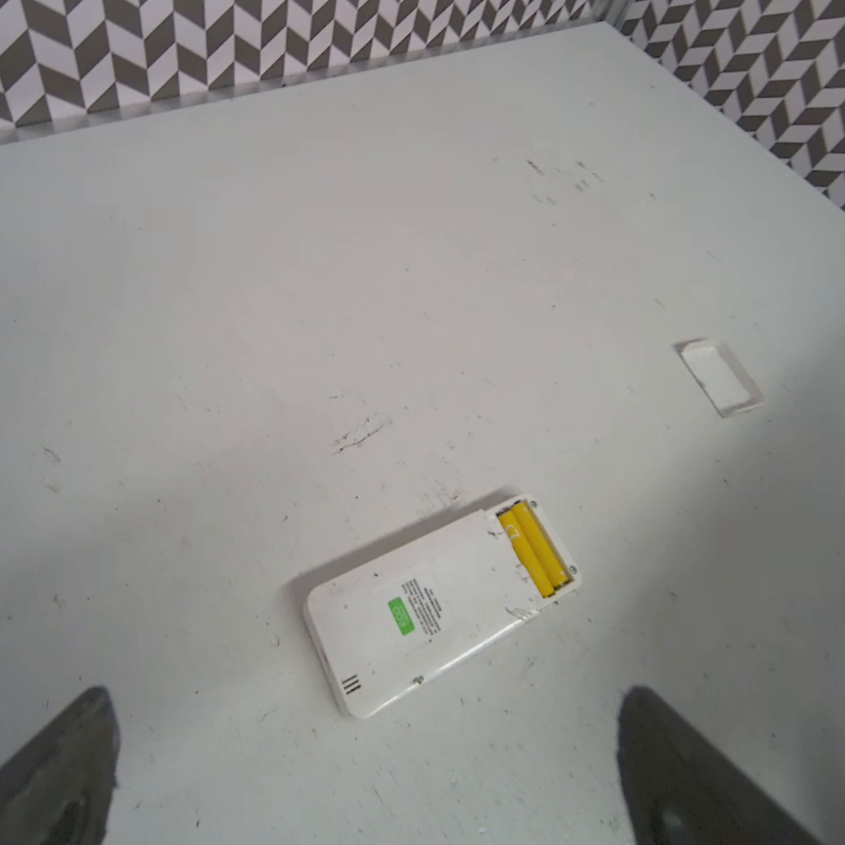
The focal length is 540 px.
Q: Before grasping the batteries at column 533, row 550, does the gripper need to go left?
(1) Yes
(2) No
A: 2
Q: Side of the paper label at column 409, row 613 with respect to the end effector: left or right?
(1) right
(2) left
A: 1
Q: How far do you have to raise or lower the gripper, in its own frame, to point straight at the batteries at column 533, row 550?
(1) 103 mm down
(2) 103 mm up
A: 1
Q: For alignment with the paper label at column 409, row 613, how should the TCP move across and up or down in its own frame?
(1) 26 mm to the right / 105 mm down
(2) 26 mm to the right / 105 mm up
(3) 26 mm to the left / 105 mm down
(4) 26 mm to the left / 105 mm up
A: 1
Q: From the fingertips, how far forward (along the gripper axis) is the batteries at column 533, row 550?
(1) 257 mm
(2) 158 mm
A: 2
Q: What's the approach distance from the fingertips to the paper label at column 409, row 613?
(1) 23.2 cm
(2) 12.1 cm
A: 2
